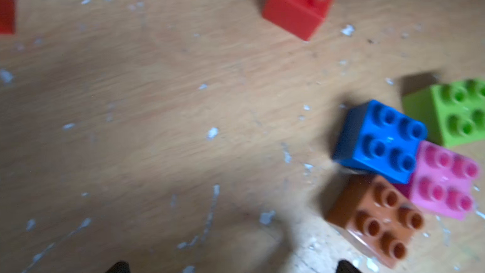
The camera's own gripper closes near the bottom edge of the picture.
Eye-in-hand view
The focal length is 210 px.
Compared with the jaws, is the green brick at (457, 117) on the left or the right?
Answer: right
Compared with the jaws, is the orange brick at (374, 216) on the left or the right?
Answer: right
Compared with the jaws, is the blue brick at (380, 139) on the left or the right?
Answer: right
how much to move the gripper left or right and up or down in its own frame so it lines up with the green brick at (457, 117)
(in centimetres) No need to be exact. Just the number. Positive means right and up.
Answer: [12, 5]
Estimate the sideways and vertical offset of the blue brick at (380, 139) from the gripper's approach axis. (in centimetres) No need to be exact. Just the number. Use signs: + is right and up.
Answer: [7, 5]
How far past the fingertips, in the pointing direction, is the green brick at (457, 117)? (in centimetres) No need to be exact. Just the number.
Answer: 4
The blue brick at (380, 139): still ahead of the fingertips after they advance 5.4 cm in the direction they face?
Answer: No
